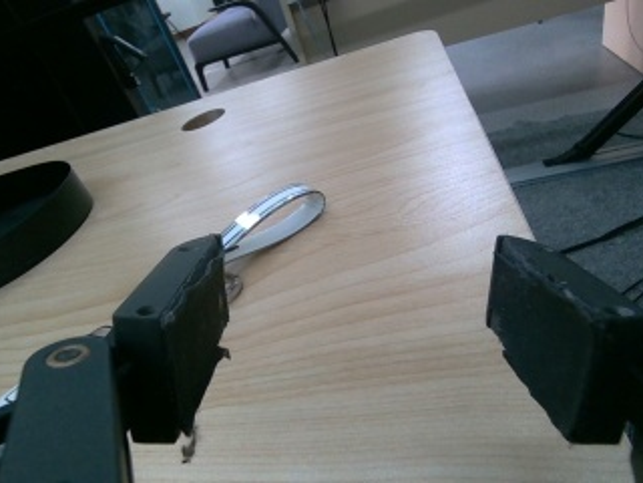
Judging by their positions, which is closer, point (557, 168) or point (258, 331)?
point (258, 331)

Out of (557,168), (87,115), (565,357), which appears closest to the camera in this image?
(565,357)

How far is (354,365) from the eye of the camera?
15.8 centimetres

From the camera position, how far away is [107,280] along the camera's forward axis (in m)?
0.261

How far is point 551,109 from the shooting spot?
1558 mm

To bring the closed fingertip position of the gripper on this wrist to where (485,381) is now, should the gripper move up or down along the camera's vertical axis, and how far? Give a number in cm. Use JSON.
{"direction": "down", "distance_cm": 3.8}

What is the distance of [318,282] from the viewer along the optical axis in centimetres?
19.9

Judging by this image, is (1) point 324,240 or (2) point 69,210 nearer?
(1) point 324,240

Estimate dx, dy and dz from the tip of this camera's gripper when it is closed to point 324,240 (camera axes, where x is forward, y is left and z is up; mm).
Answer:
(112, 8, 7)

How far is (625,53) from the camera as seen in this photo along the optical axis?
5.422ft

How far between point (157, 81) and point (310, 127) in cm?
170.4

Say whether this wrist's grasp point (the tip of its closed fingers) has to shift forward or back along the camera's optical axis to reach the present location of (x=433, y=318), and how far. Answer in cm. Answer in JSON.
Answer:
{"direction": "forward", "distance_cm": 5.2}

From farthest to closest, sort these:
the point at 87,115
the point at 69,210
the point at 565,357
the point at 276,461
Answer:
the point at 87,115
the point at 69,210
the point at 276,461
the point at 565,357

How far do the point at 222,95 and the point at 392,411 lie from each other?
1.511 feet

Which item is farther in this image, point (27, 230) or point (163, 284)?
point (27, 230)

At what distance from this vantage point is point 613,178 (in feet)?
3.977

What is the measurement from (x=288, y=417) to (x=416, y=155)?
0.569 feet

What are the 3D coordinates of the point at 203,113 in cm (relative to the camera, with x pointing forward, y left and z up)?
(48.1, 12.9, 14.1)

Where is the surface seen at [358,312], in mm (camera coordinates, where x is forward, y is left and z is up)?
(178, -15, -29)

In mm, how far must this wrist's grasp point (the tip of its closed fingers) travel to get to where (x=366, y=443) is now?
60

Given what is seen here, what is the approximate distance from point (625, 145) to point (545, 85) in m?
0.554

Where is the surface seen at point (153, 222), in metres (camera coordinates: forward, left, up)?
(0.304, 0.117, 0.013)

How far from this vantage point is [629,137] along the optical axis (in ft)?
4.245

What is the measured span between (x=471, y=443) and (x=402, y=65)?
0.353 metres

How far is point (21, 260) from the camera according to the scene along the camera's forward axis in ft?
0.989

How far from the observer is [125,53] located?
1540mm

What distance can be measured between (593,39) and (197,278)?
2.373m
